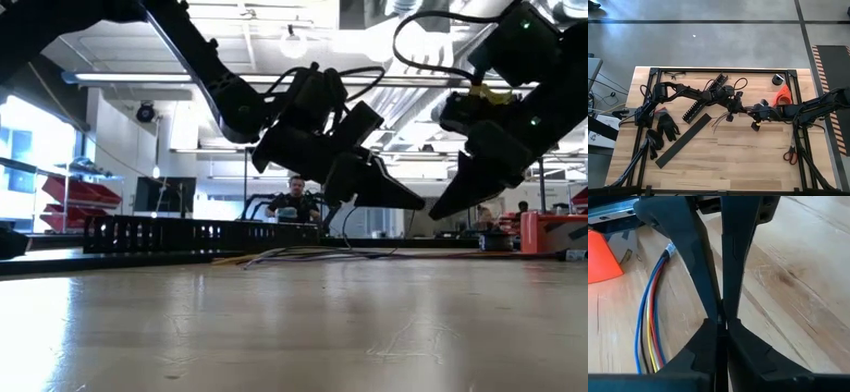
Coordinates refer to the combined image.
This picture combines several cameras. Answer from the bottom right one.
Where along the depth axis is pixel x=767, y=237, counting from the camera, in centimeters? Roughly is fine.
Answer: ~26 cm
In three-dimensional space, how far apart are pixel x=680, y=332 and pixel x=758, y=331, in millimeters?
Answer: ~67 mm
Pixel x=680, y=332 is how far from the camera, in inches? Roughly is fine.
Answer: ~7 in
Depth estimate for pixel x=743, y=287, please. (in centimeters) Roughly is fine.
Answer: ~21 cm
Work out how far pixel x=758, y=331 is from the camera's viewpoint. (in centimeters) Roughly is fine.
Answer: ~18 cm
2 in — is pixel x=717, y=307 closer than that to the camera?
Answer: No
